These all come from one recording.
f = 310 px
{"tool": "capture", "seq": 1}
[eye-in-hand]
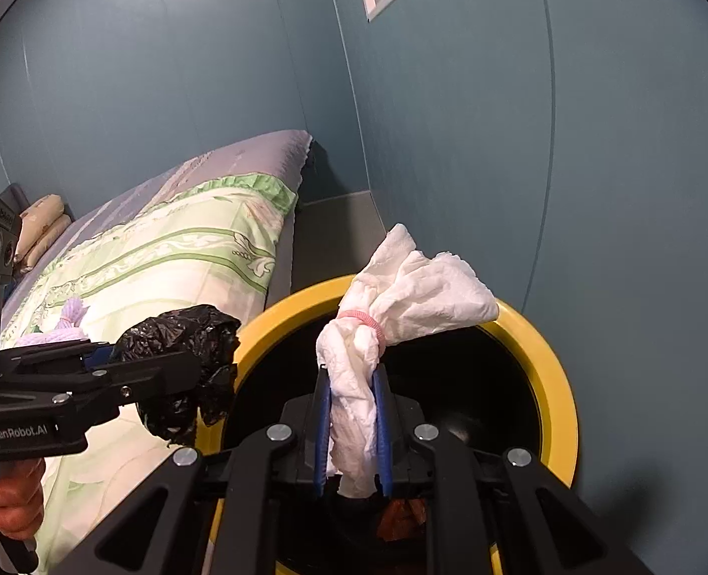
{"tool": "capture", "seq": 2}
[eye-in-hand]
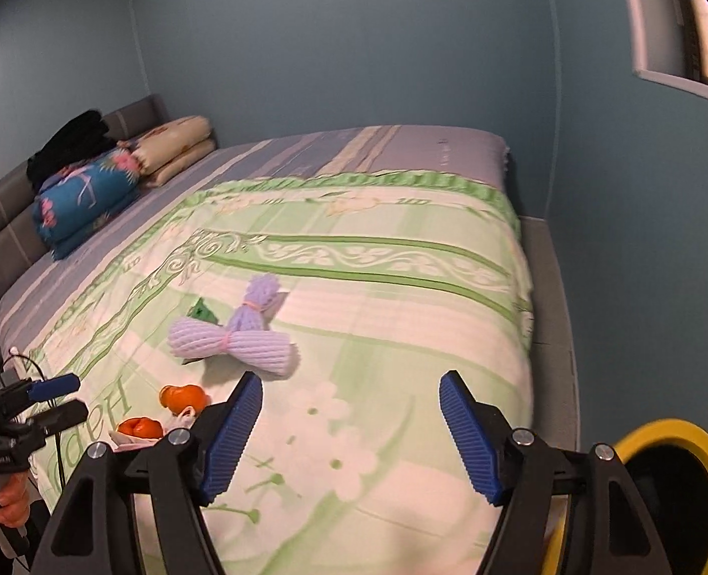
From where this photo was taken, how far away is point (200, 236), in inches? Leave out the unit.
26.3
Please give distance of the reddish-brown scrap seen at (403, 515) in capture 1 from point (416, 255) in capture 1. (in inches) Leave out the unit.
12.0
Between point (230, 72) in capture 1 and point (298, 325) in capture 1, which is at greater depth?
point (230, 72) in capture 1
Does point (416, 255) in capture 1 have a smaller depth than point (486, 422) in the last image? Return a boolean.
false
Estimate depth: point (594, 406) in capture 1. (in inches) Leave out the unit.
6.2
